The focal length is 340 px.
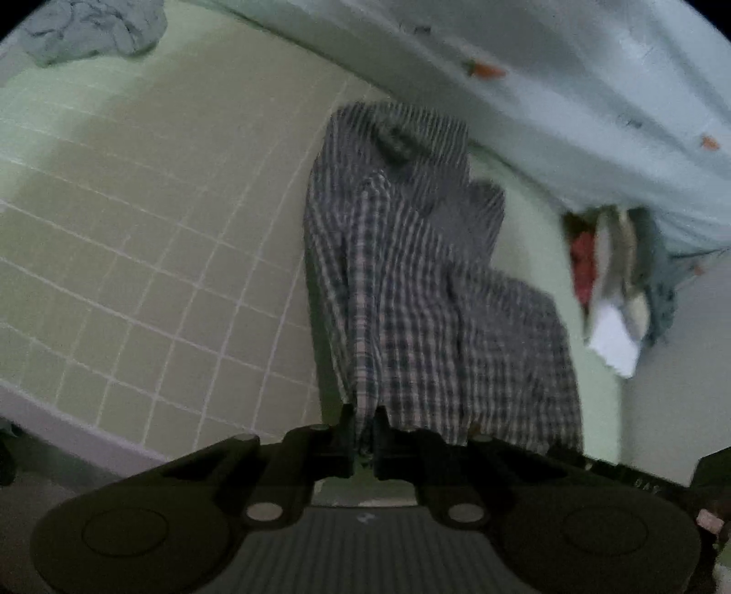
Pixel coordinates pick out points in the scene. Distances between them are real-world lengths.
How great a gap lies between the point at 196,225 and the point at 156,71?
285 mm

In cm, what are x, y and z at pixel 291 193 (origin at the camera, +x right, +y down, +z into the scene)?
(-8.4, -13.6, 34.1)

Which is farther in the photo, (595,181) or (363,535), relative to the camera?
(595,181)

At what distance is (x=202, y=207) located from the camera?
28.0 centimetres

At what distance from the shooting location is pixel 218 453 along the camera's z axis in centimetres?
7.8

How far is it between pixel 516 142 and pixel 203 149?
0.588 meters

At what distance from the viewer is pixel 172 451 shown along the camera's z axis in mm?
202

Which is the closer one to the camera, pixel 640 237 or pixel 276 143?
pixel 276 143

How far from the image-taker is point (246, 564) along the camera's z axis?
41mm

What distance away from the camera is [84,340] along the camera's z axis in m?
0.189

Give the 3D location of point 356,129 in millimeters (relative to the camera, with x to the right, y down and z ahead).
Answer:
(-16, -252, 395)

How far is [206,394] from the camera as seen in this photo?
23.2 cm

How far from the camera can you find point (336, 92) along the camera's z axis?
0.458 m

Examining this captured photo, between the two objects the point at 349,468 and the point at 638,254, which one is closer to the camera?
the point at 349,468

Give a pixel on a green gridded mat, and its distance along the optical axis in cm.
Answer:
[136, 255], 23.2 cm

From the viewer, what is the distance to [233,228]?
0.291 metres

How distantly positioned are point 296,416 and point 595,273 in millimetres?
709

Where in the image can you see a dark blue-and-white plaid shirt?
(424, 283)

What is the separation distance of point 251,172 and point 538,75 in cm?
49.2

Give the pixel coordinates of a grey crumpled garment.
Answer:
(92,27)
